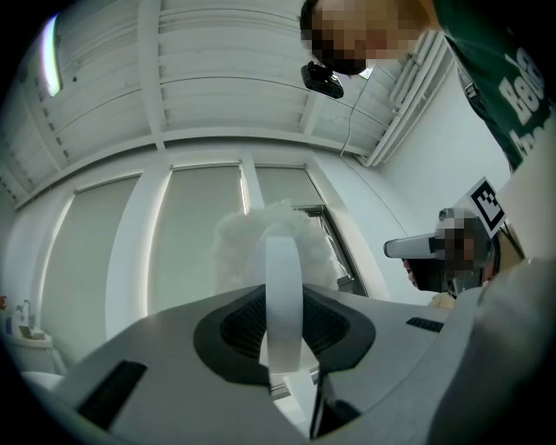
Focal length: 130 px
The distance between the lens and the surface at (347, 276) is 972 millimetres.
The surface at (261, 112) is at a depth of 1108 millimetres.
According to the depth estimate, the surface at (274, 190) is 1234 millimetres from the camera.
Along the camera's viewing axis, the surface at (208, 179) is 1099 millimetres out.
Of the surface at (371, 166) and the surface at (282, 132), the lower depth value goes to the surface at (282, 132).
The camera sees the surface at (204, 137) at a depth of 1162 millimetres.
